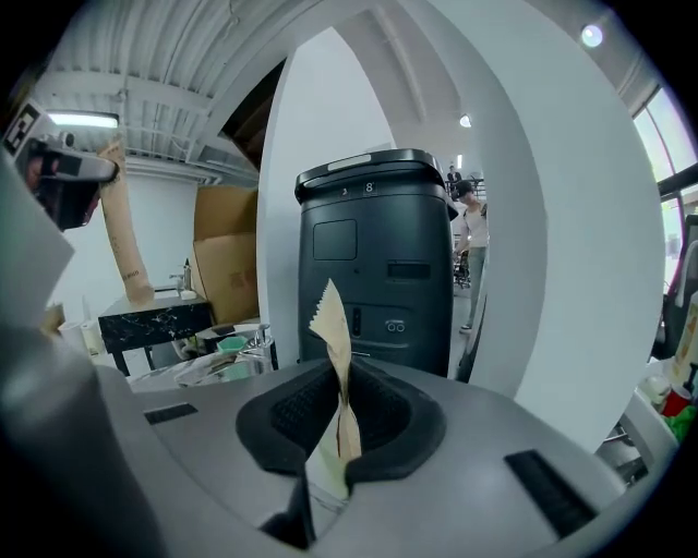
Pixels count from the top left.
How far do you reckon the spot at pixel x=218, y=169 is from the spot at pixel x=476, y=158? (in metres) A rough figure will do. 6.70 metres
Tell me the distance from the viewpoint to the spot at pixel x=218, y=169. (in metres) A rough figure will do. 2.04 metres
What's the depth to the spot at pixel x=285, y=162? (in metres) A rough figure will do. 0.71 metres
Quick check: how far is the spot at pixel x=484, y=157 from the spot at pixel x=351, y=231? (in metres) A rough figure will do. 0.38 metres
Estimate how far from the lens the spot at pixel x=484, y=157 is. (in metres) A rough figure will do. 0.21 metres
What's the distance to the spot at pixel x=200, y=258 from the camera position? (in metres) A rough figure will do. 0.62 metres
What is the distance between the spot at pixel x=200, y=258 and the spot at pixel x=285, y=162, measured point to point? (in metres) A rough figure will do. 0.63 metres
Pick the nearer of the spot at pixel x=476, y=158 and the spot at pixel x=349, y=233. The spot at pixel x=349, y=233
